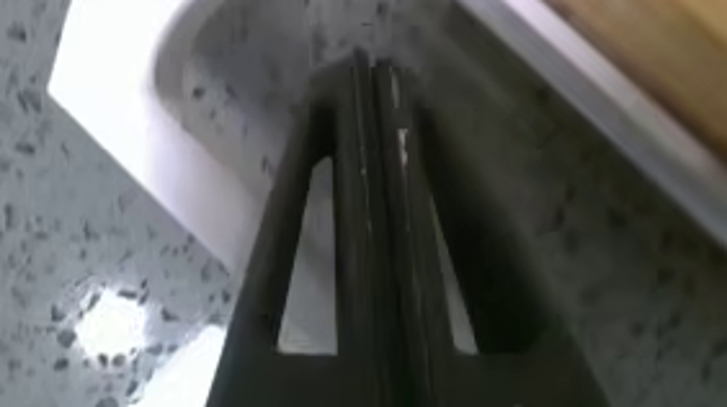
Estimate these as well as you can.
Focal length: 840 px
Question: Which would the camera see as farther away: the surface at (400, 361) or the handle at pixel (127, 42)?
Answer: The handle at pixel (127, 42).

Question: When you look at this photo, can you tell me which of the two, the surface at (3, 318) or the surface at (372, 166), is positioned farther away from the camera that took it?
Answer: The surface at (3, 318).

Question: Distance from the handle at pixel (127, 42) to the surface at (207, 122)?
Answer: 4.4cm.

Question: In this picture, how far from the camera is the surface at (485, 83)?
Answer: 15.8cm.

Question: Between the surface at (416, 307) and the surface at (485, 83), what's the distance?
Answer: 8.3cm.

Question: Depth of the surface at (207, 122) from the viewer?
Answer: 16.1cm.

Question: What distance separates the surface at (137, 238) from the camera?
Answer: 16.5cm.

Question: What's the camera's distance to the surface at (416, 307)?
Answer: 8.4cm.

